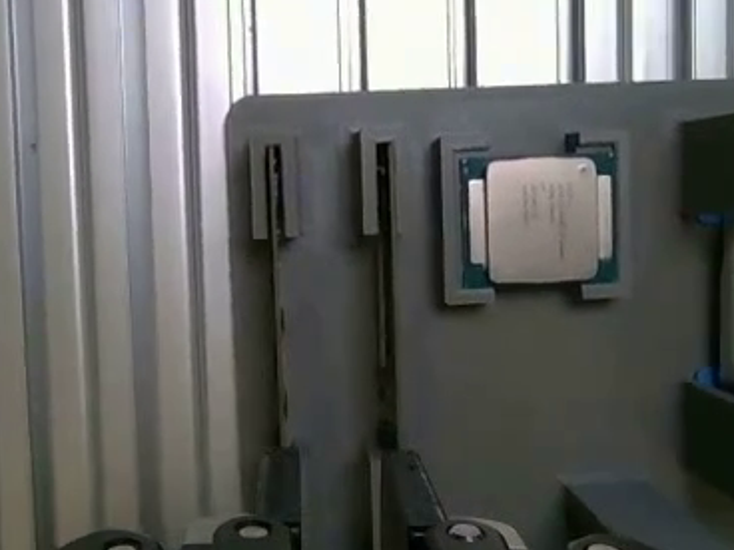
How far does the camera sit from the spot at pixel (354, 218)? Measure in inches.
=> 11.1 in
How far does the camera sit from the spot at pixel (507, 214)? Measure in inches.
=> 10.7 in
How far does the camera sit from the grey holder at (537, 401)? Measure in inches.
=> 11.5 in
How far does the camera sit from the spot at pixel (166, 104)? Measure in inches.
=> 11.0 in
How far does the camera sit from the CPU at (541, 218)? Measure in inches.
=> 10.8 in
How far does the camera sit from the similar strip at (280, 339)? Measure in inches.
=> 11.0 in
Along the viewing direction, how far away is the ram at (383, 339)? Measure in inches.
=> 11.0 in
